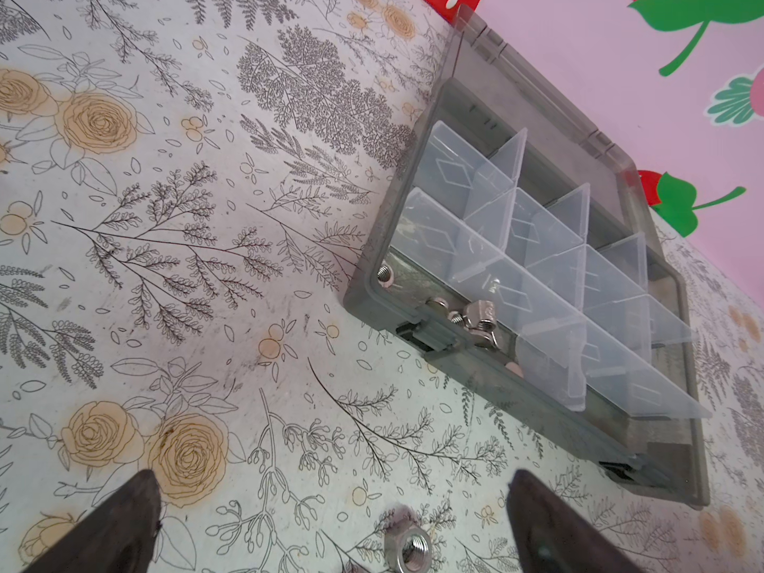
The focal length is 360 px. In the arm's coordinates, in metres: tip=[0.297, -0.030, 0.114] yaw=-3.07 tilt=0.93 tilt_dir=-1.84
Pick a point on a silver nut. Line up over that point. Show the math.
Silver nut: pixel (408, 542)
Going straight down, the gripper lands at: (246, 468)
Gap right in the picture ≈ 0.096 m
Gap up in the picture ≈ -0.039 m
Picture right, in the arm's axes = (cos(yaw), sin(yaw)) = (cos(-3.07), sin(-3.07)) = (-0.997, -0.072)
Picture up, in the arm's axes = (-sin(yaw), cos(yaw)) = (0.072, -0.997)
Move = gap right · picture right + gap up · picture up = 0.096 · (-0.997, -0.072) + (-0.039) · (0.072, -0.997) = (-0.099, 0.032) m
New position = tip + move = (0.297, -0.030) + (-0.099, 0.032) = (0.198, 0.002) m
Distance to move = √((-0.099)² + 0.032²) = 0.104 m
Lined up to begin with (within 0.02 m)? 0.104 ≥ 0.02, so no
